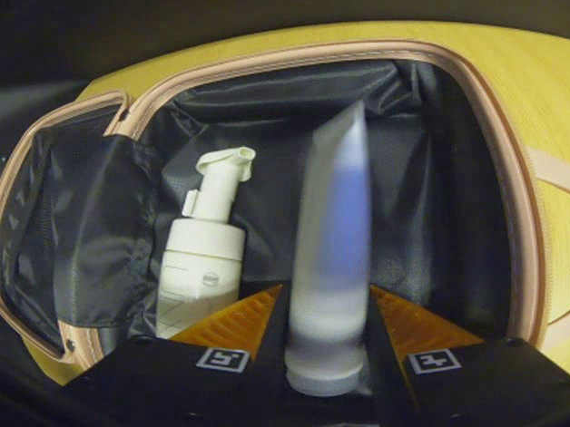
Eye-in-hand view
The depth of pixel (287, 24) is 27.7 cm.
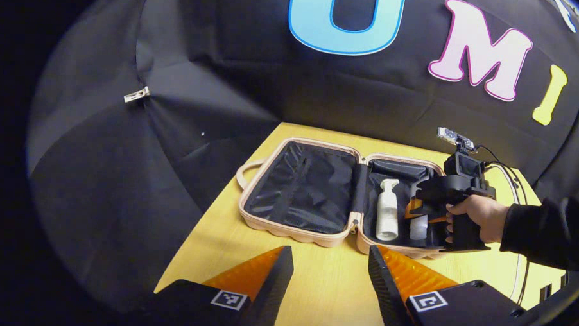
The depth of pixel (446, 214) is 28.6 cm.
